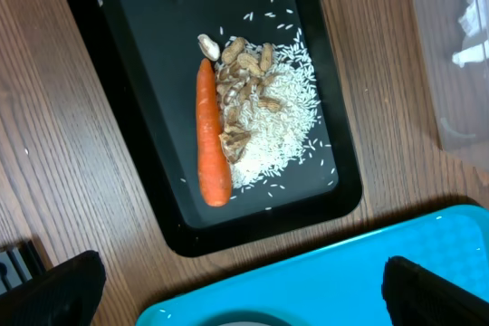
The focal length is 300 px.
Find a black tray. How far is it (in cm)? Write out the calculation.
Pixel: (139, 33)
Edge pixels: (122, 131), (335, 73)
Apparent span = √((335 - 122)² + (131 - 73)²) = 221 px
True span ≈ 19.2 cm
Depth = focal length · true span / apparent span = 300 · 19.2 / 221 = 26.1 cm
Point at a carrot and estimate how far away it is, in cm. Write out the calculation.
Pixel: (214, 172)
Edge pixels: (203, 59), (217, 206)
Apparent span = √((217 - 203)² + (206 - 59)²) = 148 px
True span ≈ 13.4 cm
Depth = focal length · true span / apparent span = 300 · 13.4 / 148 = 27.2 cm
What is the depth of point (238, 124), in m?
0.263
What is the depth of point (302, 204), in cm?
30.2
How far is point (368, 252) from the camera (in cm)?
31.8
